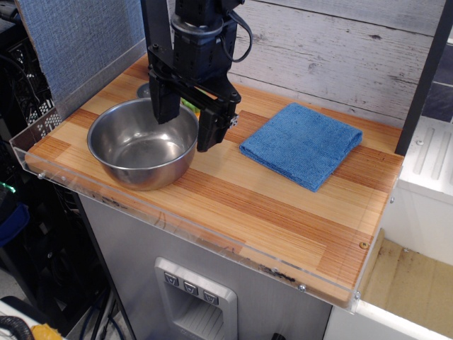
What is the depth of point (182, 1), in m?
0.31
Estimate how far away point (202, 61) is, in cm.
33.9
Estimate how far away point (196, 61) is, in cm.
33.5
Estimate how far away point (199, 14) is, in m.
0.31
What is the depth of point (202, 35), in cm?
31.8
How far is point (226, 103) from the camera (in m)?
0.35
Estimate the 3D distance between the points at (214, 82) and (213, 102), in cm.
1.6
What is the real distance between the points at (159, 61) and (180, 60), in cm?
4.8
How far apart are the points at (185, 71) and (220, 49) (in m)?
0.03
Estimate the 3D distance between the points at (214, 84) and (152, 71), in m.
0.07
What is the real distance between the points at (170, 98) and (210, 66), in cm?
6.6
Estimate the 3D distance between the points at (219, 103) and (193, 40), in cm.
5.4
